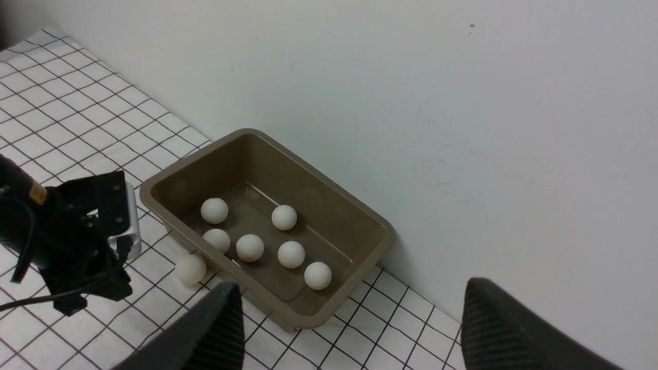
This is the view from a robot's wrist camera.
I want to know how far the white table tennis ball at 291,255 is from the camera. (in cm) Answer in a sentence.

In this image, the depth of the white table tennis ball at 291,255 is roughly 67.1 cm.

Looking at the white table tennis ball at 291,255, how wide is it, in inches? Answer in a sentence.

The estimated width of the white table tennis ball at 291,255 is 1.6 in.

